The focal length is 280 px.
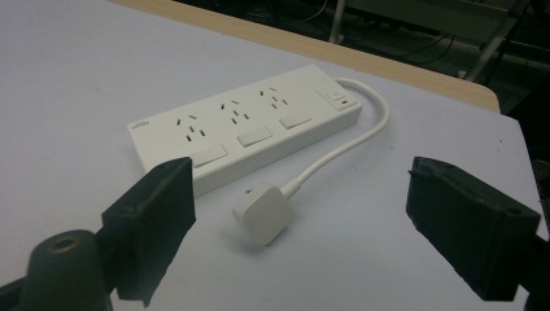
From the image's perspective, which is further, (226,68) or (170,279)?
(226,68)

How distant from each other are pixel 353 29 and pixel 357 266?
6.448ft

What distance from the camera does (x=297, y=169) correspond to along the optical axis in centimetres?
26.0

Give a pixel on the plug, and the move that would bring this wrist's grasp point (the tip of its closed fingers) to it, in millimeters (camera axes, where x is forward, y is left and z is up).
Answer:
(262, 211), offset (84, 17, -33)

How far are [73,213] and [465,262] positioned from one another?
0.830 ft

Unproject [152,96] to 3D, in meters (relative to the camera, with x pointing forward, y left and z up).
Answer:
(0.315, 0.137, 0.066)

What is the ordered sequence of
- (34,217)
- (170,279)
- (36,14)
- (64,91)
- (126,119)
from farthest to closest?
1. (36,14)
2. (64,91)
3. (126,119)
4. (34,217)
5. (170,279)

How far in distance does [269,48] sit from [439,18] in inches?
56.64

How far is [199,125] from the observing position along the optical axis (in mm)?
255

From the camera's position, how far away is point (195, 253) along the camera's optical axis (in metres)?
0.20

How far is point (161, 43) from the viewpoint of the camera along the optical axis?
0.39 metres

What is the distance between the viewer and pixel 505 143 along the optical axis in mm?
303

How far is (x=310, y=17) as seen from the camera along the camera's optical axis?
1.97 metres

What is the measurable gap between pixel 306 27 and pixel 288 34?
5.102 feet

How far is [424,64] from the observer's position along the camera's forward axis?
5.357 feet

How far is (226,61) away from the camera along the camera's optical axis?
1.216ft

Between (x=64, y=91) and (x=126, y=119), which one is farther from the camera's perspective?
(x=64, y=91)

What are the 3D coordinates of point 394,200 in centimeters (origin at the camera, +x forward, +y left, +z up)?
(24.5, -10.5, -3.9)
